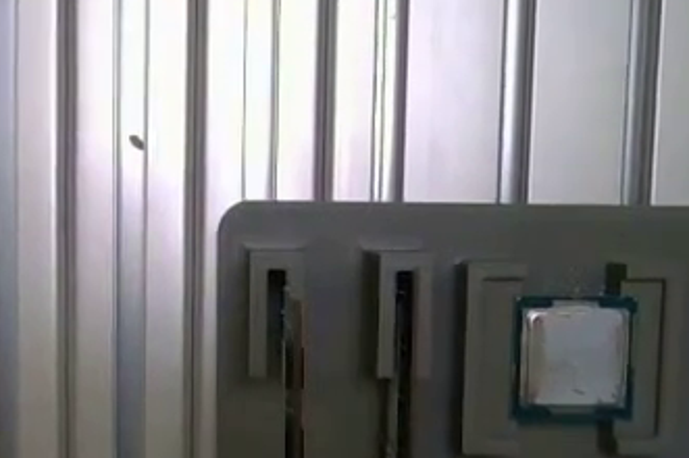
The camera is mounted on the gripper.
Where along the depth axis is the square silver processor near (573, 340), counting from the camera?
241 mm
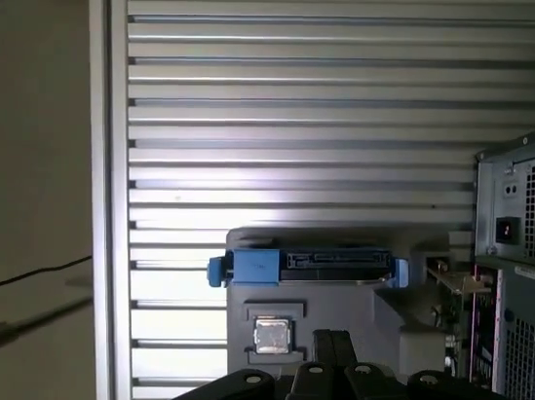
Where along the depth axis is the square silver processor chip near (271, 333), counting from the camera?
364 mm
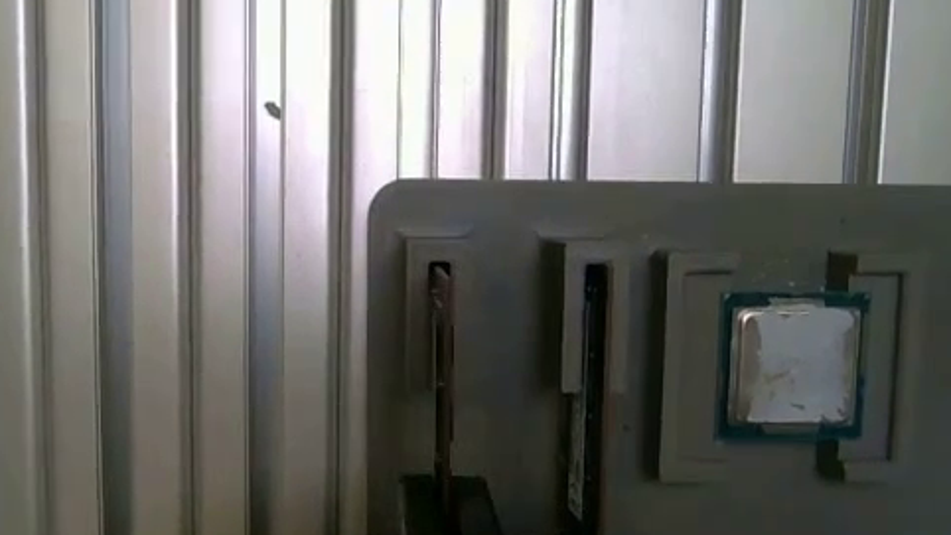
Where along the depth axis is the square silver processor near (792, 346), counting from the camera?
190 mm
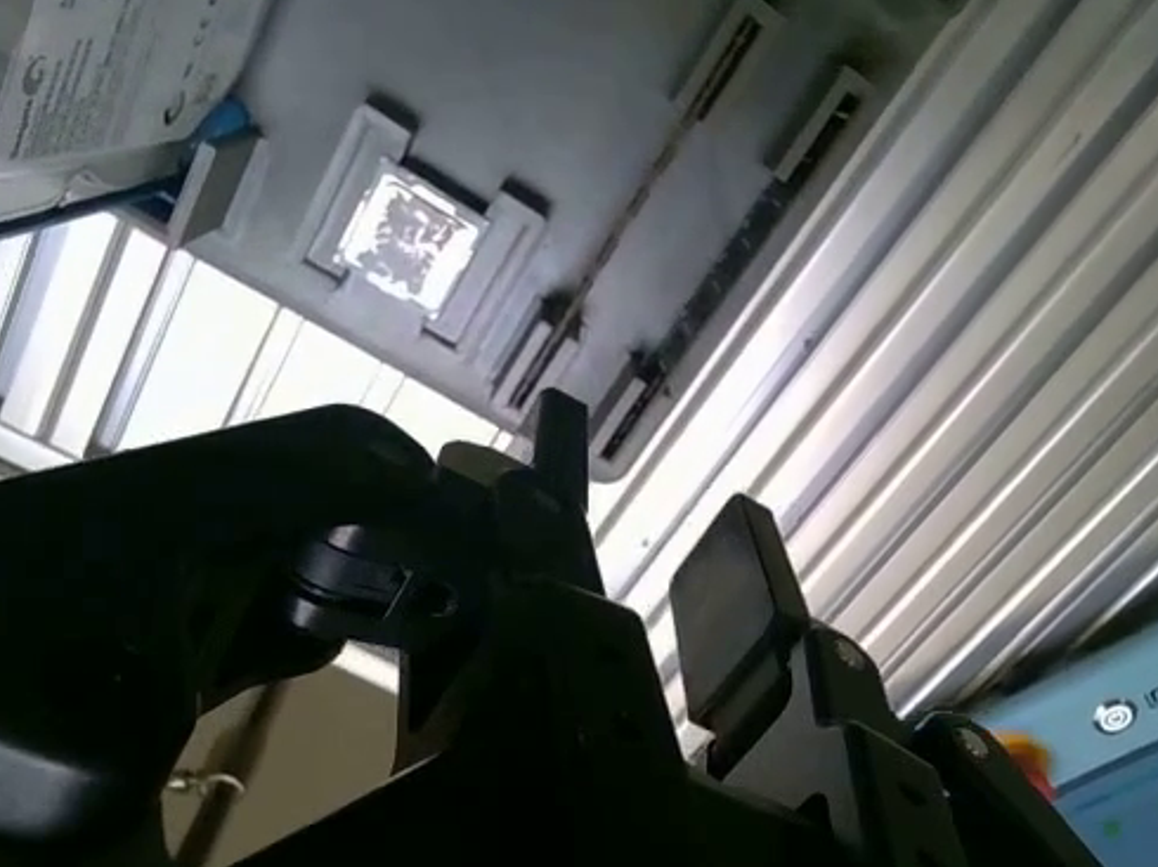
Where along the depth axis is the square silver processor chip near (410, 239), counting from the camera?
294 mm
